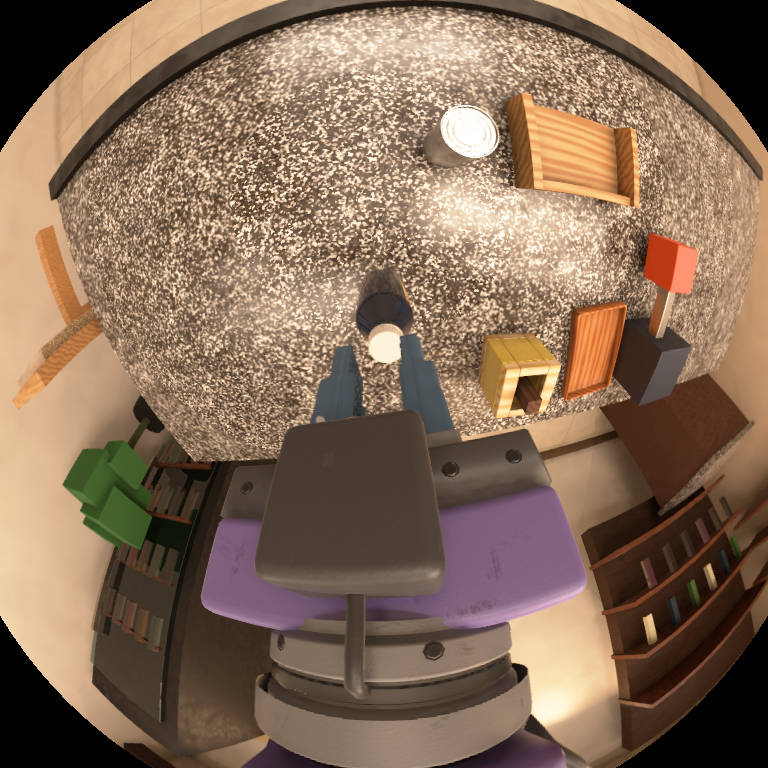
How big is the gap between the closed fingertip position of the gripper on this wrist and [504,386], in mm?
286

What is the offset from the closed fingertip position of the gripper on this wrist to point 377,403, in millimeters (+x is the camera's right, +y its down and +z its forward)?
(-11, 52, 375)

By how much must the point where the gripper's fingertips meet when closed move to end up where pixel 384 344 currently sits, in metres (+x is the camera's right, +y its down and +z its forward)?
(0.003, -0.022, 0.087)

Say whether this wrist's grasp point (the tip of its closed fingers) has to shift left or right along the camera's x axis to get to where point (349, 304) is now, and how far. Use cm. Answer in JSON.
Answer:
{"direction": "left", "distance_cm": 5.1}

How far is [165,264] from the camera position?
1.070 feet

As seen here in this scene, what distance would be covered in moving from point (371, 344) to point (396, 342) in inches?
0.90

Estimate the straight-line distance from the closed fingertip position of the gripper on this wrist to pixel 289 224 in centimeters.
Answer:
29.7

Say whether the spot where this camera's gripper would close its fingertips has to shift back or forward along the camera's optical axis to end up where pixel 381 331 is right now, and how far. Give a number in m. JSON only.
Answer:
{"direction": "forward", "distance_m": 0.081}

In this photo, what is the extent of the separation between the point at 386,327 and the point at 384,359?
0.101 ft

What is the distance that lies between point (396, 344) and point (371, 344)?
2.3cm

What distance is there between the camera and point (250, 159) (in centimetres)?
25.0

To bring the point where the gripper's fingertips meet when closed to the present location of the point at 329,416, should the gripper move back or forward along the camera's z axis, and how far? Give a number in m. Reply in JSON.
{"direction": "back", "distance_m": 0.052}

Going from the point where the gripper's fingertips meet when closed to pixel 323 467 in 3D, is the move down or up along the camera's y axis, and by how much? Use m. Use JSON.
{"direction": "down", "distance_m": 0.030}

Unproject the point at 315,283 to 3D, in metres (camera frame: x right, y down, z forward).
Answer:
(-0.103, -0.151, 0.379)

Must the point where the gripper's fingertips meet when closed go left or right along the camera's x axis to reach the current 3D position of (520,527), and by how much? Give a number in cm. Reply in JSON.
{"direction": "right", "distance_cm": 3.3}

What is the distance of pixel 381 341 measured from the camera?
0.242 meters

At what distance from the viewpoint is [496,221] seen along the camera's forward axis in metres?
0.321

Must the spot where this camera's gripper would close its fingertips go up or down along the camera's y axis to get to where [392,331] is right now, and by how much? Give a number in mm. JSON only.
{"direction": "up", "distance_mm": 33}

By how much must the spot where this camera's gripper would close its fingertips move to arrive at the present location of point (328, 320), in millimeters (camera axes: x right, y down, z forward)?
(-87, -88, 261)

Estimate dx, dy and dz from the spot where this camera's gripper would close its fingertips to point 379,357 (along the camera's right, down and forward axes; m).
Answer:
(-0.002, -0.011, 0.095)
